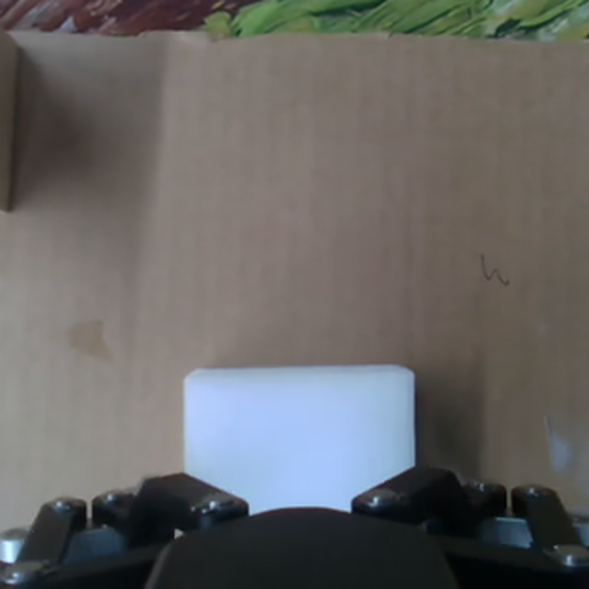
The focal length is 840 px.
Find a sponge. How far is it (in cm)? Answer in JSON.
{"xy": [299, 430], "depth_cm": 24.7}
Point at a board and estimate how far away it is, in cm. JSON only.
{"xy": [462, 196], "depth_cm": 28.7}
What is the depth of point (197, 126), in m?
0.289
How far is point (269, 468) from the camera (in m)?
0.246
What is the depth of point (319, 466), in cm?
24.6
